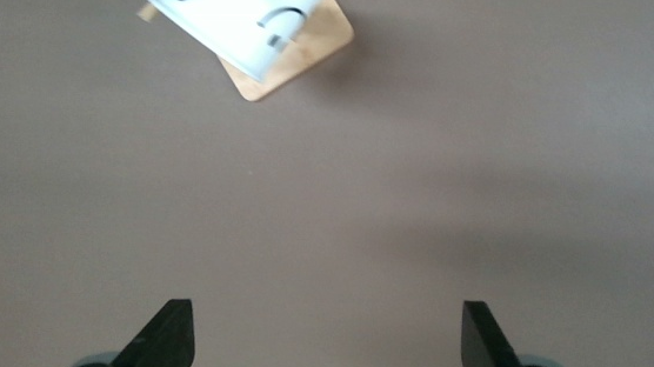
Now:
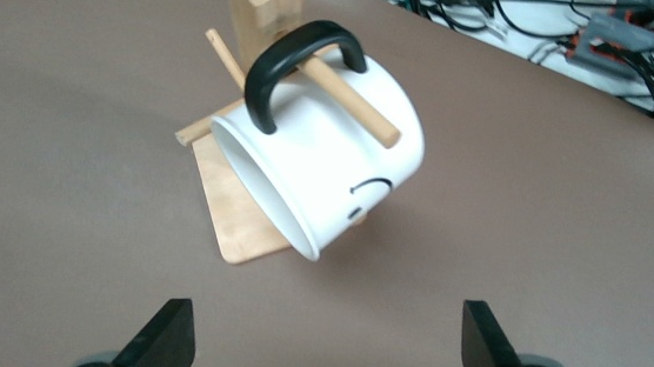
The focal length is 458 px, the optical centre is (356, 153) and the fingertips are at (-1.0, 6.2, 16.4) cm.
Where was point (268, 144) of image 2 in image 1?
[185, 8]
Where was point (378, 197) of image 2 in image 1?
[293, 23]
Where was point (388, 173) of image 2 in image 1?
[292, 2]
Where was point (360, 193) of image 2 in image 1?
[273, 24]
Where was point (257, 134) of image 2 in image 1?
[175, 2]
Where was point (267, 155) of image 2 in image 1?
[187, 18]
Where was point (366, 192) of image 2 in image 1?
[279, 22]
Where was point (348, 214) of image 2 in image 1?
[269, 43]
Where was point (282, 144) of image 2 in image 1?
[195, 4]
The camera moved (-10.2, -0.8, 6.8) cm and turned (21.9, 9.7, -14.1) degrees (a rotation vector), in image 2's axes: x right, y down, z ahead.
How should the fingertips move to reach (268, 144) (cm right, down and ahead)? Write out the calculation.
Same point in image 1: (185, 8)
Lens distortion: small
Corrected for the turn = (185, 8) rotated by (-21.9, -9.7, 14.1) degrees = (125, 136)
Shift in x = 125 - 268 = -143 px
Pixels from centre = 125 - 356 = -231 px
Depth = (focal length * move right - pixels from centre * move ahead) / shift = (458 * (-10.2) - (-231) * 6.8) / (-143) = (-4671.6 - (-1570.8)) / (-143) = -3100.8 / (-143) = 21.7 cm
Right of the camera = (x - centre x) * depth / focal length = (268 - 356) * 21.7 / 458 = -4.2 cm
Down from the camera = (y - centre y) * depth / focal length = (144 - 153) * 21.7 / 458 = -0.4 cm
Offset = (right, down, depth) - fingertips = (-4.2, -0.4, 21.7) - (-1.0, 6.2, 16.4) = (-3.2, -6.6, 5.3) cm
Between the fingers? no
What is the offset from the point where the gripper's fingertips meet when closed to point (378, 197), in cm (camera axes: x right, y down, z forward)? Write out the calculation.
Same point in image 1: (293, 23)
Lens distortion: small
Corrected for the turn = (293, 23) rotated by (-21.9, -9.7, 14.1) degrees = (228, 178)
Shift in x = 228 - 378 = -150 px
Pixels from centre = 228 - 356 = -128 px
Depth = (focal length * move right - pixels from centre * move ahead) / shift = (458 * (-10.2) - (-128) * 6.8) / (-150) = (-4671.6 - (-870.4)) / (-150) = -3801.2 / (-150) = 25.3 cm
Right of the camera = (x - centre x) * depth / focal length = (378 - 356) * 25.3 / 458 = 1.2 cm
Down from the camera = (y - centre y) * depth / focal length = (197 - 153) * 25.3 / 458 = 2.4 cm
Offset = (right, down, depth) - fingertips = (1.2, 2.4, 25.3) - (-1.0, 6.2, 16.4) = (2.2, -3.8, 8.9) cm
Between the fingers? no
